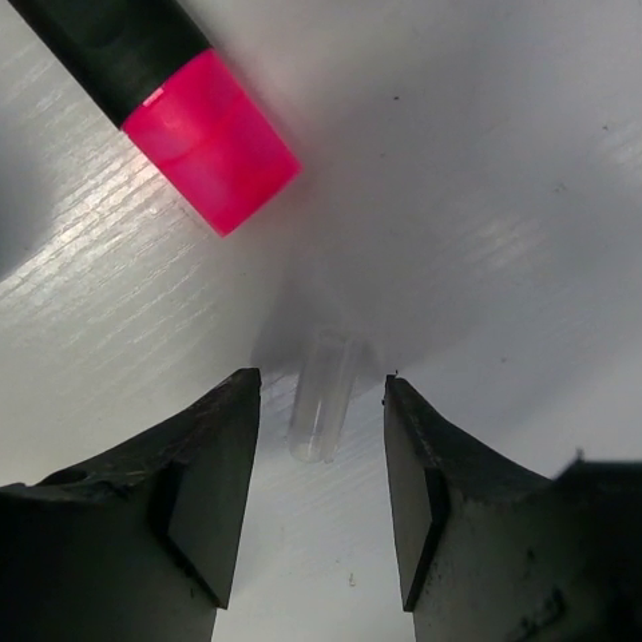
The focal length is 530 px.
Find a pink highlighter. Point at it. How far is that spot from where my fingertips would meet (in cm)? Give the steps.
Where the fingertips would meet: pixel (318, 384), depth ≈ 14.9 cm
Pink highlighter: pixel (139, 54), depth ≈ 10.5 cm
Ahead = object depth - fingertip depth = 10.5 - 14.9 = -4.4 cm
Right of the fingertips ≈ -3.4 cm
Down from the fingertips ≈ -7.1 cm
Total distance = sqrt(ahead^2 + right^2 + down^2) = sqrt((-4.4)^2 + (-3.4)^2 + (-7.1)^2) = 9.0 cm
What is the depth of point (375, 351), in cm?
15.5
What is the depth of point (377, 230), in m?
0.140
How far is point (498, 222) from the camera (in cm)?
14.3
